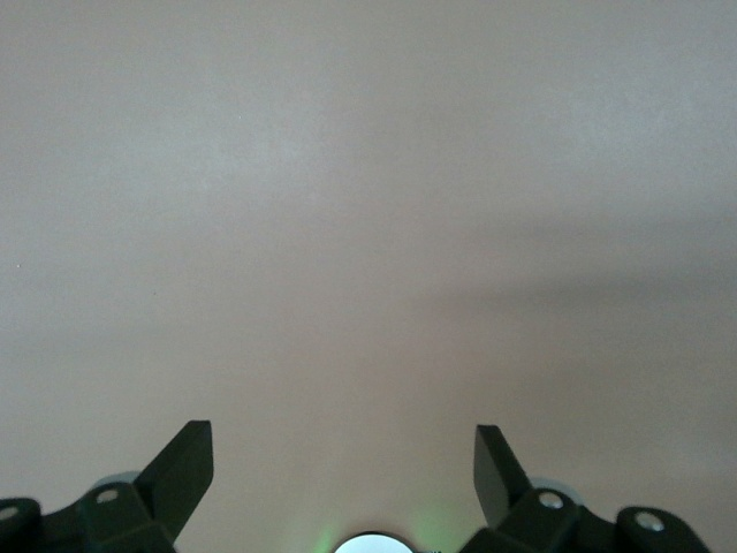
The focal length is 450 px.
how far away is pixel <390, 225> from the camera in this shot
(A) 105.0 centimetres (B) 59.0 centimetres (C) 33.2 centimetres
(B) 59.0 centimetres
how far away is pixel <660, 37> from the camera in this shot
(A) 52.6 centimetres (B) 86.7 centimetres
(A) 52.6 centimetres
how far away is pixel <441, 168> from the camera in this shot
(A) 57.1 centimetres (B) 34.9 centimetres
(A) 57.1 centimetres
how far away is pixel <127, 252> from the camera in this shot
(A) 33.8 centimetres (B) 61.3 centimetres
(B) 61.3 centimetres
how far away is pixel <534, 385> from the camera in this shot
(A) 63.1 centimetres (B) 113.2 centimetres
(A) 63.1 centimetres
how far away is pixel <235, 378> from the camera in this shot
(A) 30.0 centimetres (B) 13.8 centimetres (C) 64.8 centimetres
(C) 64.8 centimetres
